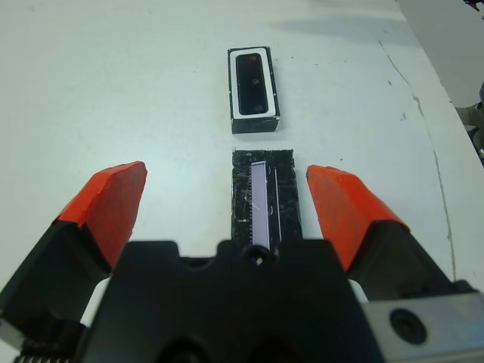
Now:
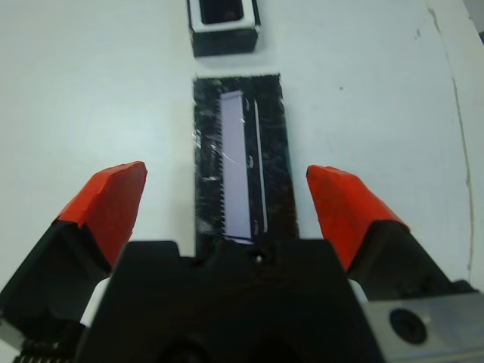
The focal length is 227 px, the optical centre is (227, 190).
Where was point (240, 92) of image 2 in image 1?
[264, 162]
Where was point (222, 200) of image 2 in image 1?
[251, 237]
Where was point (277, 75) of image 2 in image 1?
[291, 150]
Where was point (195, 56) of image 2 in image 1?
[232, 132]
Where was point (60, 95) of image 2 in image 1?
[136, 156]
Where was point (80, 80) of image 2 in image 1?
[151, 146]
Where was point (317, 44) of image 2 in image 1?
[322, 126]
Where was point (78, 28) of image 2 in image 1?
[151, 110]
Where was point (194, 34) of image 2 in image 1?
[234, 119]
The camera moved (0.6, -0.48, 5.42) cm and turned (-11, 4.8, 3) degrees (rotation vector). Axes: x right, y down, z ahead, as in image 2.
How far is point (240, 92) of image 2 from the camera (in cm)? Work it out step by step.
In image 1: (264, 162)
Lens distortion: small
Corrected for the turn = (264, 162) rotated by (11, -4.8, -3) degrees = (243, 115)
Shift in y = 115 - 92 = 23 px
Pixels from centre = 115 - 190 = -75 px
Depth = (focal length × move down - pixels from centre × move ahead) / shift = (227 × (-0.48) - (-75) × 5.42) / 23 = (-108.96 - (-406.5)) / 23 = 297.54 / 23 = 12.9 cm
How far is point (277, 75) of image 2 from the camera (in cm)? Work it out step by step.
In image 1: (291, 150)
Lens distortion: small
Corrected for the turn = (291, 150) rotated by (11, -4.8, -3) degrees = (270, 101)
Shift in y = 101 - 75 = 26 px
Pixels from centre = 101 - 190 = -89 px
Depth = (focal length × move down - pixels from centre × move ahead) / shift = (227 × (-0.48) - (-89) × 5.42) / 26 = (-108.96 - (-482.38)) / 26 = 373.42 / 26 = 14.4 cm
